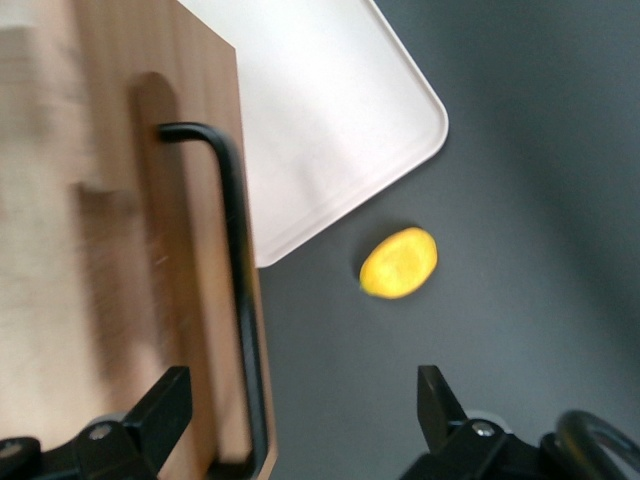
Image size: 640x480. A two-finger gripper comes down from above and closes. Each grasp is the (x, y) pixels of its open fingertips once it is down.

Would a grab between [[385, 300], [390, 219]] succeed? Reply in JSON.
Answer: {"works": true}

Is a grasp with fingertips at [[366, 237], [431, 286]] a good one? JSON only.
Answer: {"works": true}

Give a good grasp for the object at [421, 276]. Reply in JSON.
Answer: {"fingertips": [[373, 235], [424, 288]]}

